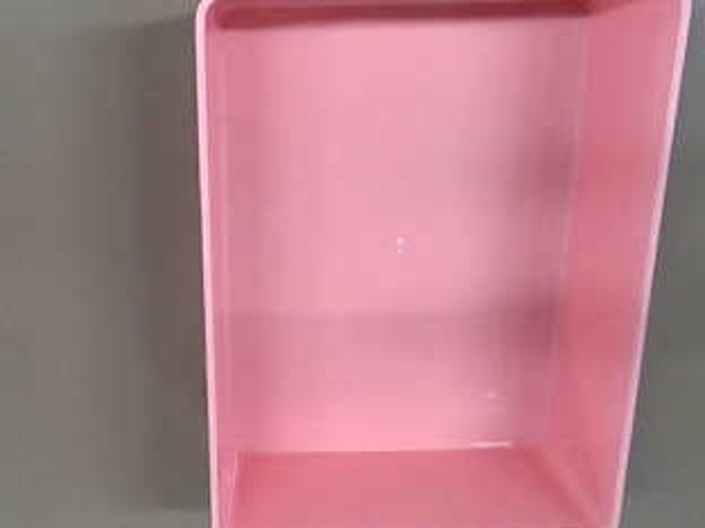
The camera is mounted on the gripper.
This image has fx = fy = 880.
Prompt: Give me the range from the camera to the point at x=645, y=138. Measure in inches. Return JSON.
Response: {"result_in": 19.3}

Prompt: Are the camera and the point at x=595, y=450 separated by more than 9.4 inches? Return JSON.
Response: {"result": true}

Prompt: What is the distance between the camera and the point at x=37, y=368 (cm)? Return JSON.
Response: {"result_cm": 57.0}

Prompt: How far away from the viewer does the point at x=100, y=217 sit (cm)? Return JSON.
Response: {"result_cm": 54.4}

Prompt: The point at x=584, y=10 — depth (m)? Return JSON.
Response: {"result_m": 0.543}

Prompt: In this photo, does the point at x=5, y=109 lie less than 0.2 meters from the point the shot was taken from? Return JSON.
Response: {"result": false}

